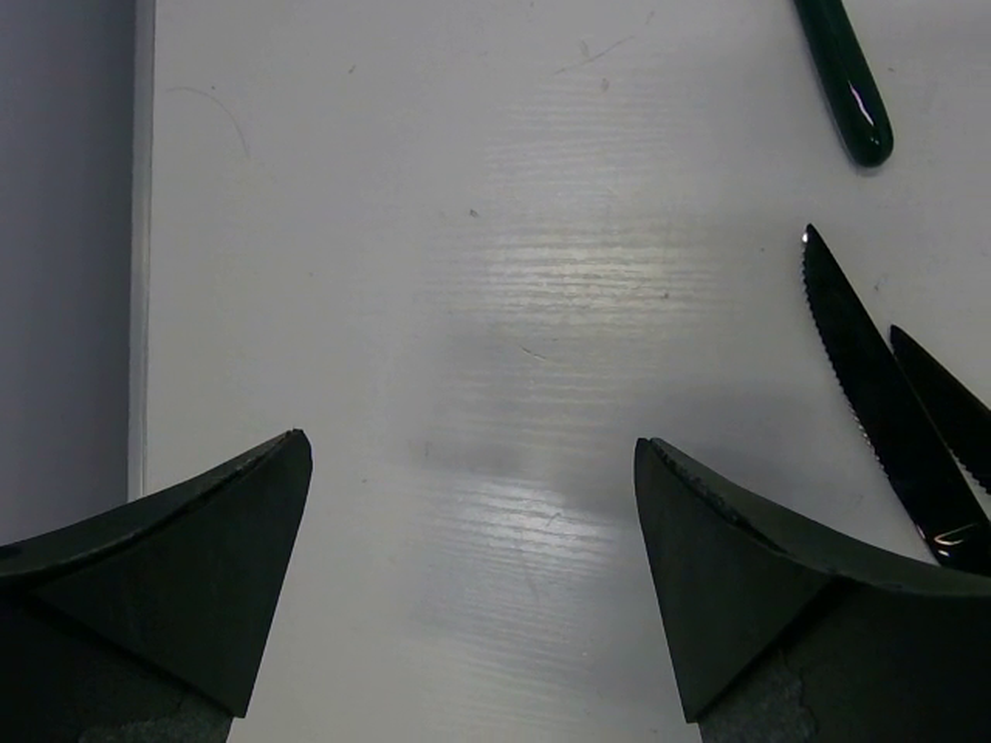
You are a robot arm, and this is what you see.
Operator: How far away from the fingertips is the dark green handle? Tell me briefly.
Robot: 16.1cm, roughly.
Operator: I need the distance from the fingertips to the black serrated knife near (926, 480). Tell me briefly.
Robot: Roughly 15.0cm.
